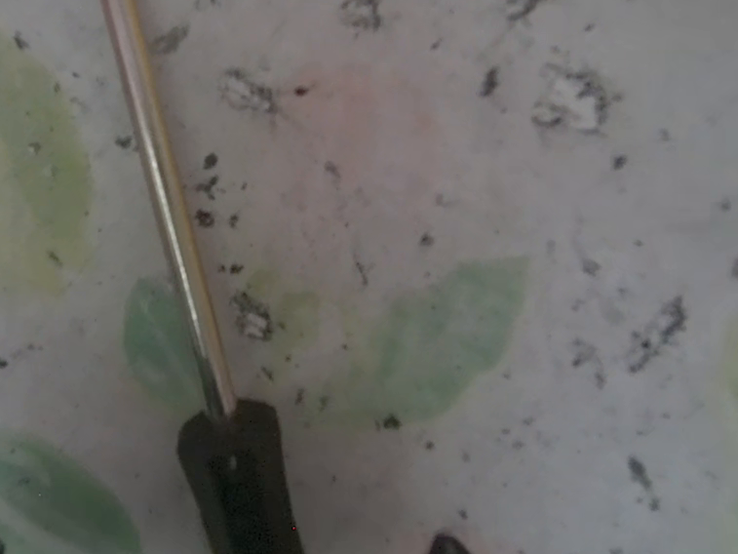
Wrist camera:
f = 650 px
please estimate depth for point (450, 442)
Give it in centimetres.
11.5 cm.

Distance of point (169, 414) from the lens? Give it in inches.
4.1 in.

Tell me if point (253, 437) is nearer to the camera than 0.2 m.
Yes.

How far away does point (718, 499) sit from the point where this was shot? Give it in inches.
5.0 in.

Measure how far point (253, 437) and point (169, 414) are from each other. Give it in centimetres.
1.4 cm.

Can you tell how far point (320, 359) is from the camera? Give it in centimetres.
10.7 cm.

